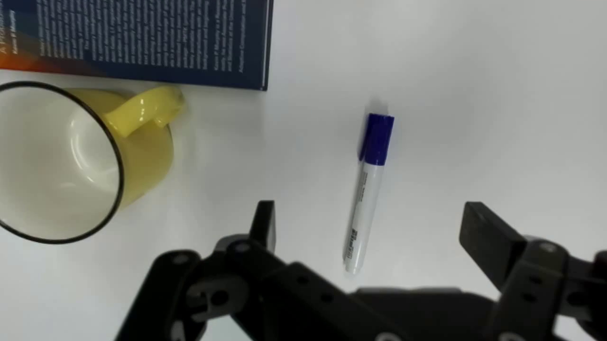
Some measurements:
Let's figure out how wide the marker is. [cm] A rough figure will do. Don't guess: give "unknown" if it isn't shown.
~2 cm
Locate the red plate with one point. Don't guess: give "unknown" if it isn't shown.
unknown
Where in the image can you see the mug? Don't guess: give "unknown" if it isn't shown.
column 147, row 156
